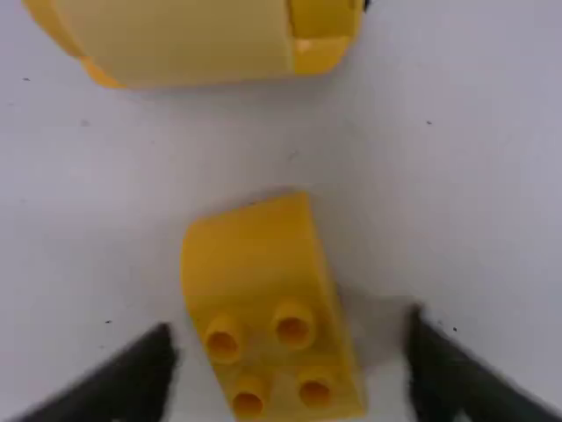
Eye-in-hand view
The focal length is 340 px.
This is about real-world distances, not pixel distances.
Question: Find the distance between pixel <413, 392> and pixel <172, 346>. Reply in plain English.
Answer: The segment joining pixel <413, 392> and pixel <172, 346> has a length of 6.3 cm.

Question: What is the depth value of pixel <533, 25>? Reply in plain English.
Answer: Pixel <533, 25> is at a depth of 7.4 cm.

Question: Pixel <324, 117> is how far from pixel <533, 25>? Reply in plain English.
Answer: Taking depth into account, pixel <533, 25> and pixel <324, 117> are 4.9 cm apart.

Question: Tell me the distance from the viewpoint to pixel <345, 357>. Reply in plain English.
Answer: Pixel <345, 357> sits 7.8 cm from the camera.

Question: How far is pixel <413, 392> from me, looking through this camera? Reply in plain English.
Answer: In camera coordinates, pixel <413, 392> has a depth of 8.7 cm.

